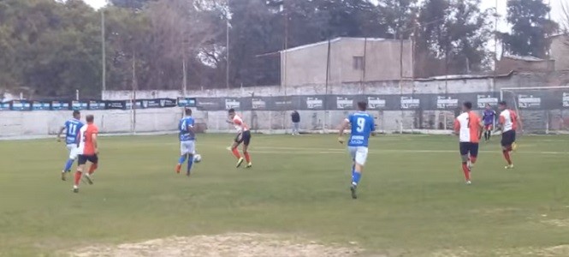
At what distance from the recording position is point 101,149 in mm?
38812

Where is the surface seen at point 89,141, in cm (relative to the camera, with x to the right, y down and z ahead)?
(-441, 30, 1939)

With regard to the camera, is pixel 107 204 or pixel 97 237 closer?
pixel 97 237

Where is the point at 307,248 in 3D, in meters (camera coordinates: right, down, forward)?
(0.30, 1.54, 11.01)

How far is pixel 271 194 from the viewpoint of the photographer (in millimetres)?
17719

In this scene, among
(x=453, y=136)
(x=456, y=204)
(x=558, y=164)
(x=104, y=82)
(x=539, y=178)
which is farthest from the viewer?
(x=104, y=82)

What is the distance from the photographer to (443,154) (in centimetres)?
2995

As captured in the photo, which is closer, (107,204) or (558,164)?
(107,204)

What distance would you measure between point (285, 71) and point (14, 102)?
22.4 m

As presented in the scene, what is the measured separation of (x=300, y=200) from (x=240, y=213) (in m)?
2.15

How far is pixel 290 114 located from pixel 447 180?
36.8m

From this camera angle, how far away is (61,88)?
77.0 m

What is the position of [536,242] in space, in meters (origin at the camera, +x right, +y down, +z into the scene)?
(3.24, 1.47, 11.05)

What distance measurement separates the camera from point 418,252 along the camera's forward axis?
34.8 feet

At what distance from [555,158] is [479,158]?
233cm

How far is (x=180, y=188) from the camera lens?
19453mm

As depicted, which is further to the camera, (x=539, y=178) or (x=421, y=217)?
(x=539, y=178)

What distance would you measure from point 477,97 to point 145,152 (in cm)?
1959

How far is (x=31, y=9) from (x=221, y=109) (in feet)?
83.9

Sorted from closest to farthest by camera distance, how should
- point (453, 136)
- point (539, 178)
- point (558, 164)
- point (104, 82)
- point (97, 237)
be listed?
point (97, 237) → point (539, 178) → point (558, 164) → point (453, 136) → point (104, 82)

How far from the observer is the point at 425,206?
50.0 ft

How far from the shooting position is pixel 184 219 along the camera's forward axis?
13992 millimetres

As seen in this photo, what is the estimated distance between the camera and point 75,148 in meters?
22.2
